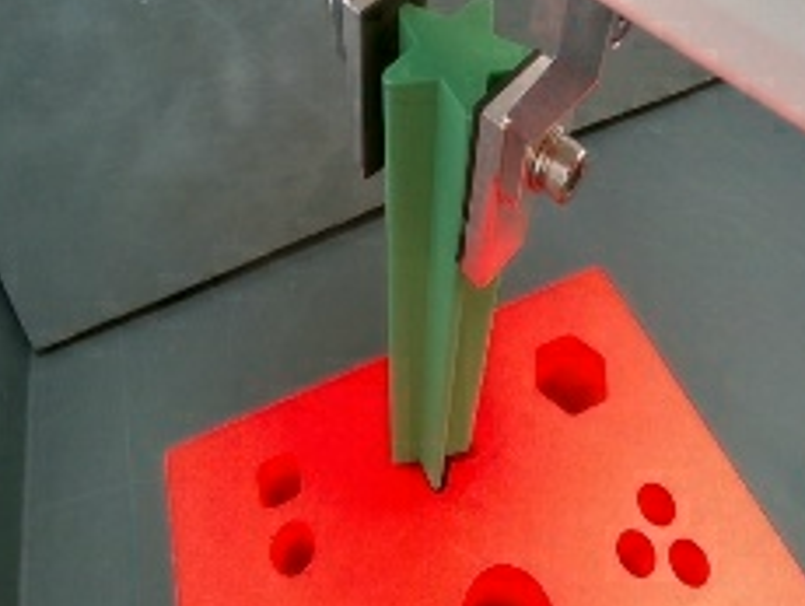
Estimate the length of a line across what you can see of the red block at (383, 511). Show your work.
Actual size ≈ 24.4 cm
Opposite edges: (173, 511), (757, 511)
Size in the image = 757 − 173 = 584 px
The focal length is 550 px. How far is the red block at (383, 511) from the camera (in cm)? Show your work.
Depth = focal length × actual size ÷ size in the image = 550 × 24.4 ÷ 584 = 23.0 cm
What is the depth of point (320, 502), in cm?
23.4
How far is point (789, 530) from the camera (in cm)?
27.0
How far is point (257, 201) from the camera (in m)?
0.370
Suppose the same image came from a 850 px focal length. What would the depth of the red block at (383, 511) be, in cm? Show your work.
Depth = focal length × actual size ÷ size in the image = 850 × 24.4 ÷ 584 = 35.5 cm
